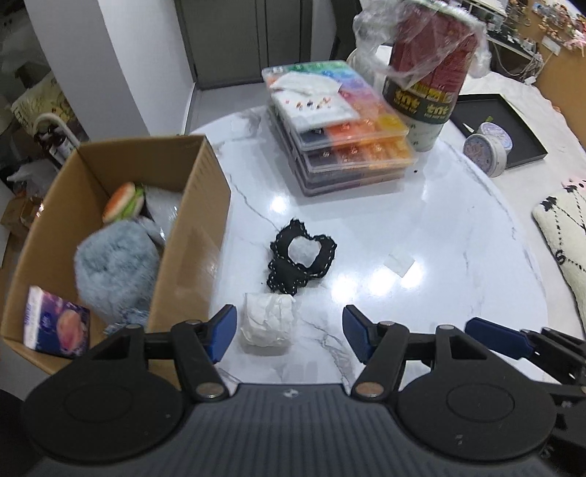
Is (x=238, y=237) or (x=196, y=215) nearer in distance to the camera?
(x=196, y=215)

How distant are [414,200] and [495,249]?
0.124 meters

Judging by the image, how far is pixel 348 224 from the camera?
0.914 ft

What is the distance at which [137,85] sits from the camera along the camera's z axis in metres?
0.723

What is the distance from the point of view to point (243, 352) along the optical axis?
0.719 feet

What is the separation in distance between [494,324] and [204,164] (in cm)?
24.1

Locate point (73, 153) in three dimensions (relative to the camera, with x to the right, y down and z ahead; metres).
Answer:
(-0.217, -0.093, 0.198)

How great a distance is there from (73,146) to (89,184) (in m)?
0.848

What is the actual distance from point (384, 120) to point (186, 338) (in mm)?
291

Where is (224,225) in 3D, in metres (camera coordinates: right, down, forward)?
(-0.059, -0.018, 0.243)

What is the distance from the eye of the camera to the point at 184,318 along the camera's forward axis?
0.169 metres

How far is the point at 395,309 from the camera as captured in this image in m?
0.236

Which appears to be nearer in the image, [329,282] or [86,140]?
[329,282]

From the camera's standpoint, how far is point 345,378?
0.209 meters

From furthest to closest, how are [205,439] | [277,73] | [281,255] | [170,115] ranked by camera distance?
[170,115], [277,73], [281,255], [205,439]

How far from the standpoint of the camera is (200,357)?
0.074 meters

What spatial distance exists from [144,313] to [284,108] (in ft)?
0.780

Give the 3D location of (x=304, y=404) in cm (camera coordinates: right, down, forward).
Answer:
(0.3, 3.6, 5.4)

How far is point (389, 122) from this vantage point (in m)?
0.270

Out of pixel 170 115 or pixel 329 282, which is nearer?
pixel 329 282

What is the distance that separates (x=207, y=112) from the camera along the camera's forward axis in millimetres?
1463

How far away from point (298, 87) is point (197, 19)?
60.81 inches

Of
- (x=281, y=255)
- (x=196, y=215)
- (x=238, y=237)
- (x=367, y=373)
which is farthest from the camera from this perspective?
(x=238, y=237)
